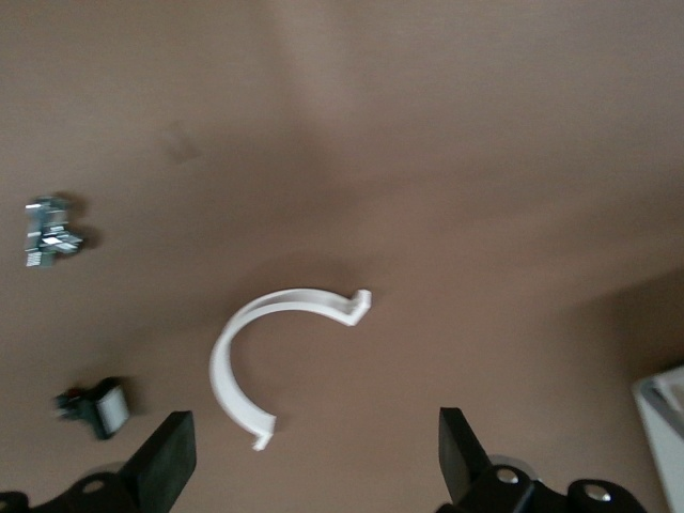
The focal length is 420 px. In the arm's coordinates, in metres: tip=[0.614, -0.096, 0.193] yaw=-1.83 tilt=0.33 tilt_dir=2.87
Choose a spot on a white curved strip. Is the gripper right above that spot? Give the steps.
White curved strip: pixel (326, 304)
Spot straight below the gripper: (332, 238)
Gap right in the image ≈ -0.008 m
Gap up in the image ≈ -0.057 m
Image right, in the arm's axes = (cos(yaw), sin(yaw)) = (cos(-1.83), sin(-1.83)) = (-0.256, -0.967)
Image up, in the arm's axes = (-sin(yaw), cos(yaw)) = (0.967, -0.256)
Move = gap right × image right + gap up × image up = -0.008 × (-0.256, -0.967) + (-0.057) × (0.967, -0.256) = (-0.053, 0.022) m
New position = tip + move = (0.614, -0.096) + (-0.053, 0.022) = (0.561, -0.074) m
Length of the move = √((-0.053)² + 0.022²) = 0.057 m
Lined up (within 0.02 m)? 0.057 ≥ 0.02, so no
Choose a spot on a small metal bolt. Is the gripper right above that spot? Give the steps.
Small metal bolt: pixel (596, 492)
Spot straight below the gripper: (332, 238)
Gap right in the image ≈ 0.068 m
Gap up in the image ≈ 0.036 m (measured in the arm's xy plane; from this camera angle, the point appears below the landing spot)
Image right, in the arm's axes = (cos(yaw), sin(yaw)) = (cos(-1.83), sin(-1.83)) = (-0.256, -0.967)
Image up, in the arm's axes = (-sin(yaw), cos(yaw)) = (0.967, -0.256)
Move = gap right × image right + gap up × image up = 0.068 × (-0.256, -0.967) + 0.036 × (0.967, -0.256) = (0.017, -0.075) m
New position = tip + move = (0.614, -0.096) + (0.017, -0.075) = (0.631, -0.171) m
Length of the move = √(0.017² + (-0.075)²) = 0.077 m
Lined up (within 0.02 m)? 0.077 ≥ 0.02, so no
